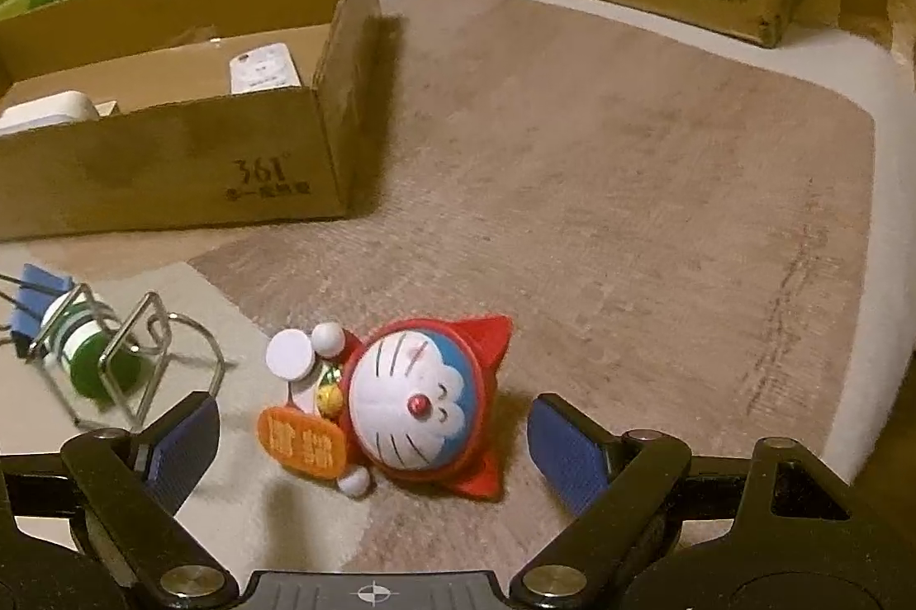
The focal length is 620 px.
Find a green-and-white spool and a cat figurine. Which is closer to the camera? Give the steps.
Green-and-white spool: pixel (78, 338), depth ≈ 20.4 cm
Cat figurine: pixel (422, 382), depth ≈ 15.7 cm
Depths: 15.7 < 20.4
Answer: cat figurine
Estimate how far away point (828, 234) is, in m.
0.214
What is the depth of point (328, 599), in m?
0.056
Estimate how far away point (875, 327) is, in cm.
17.9
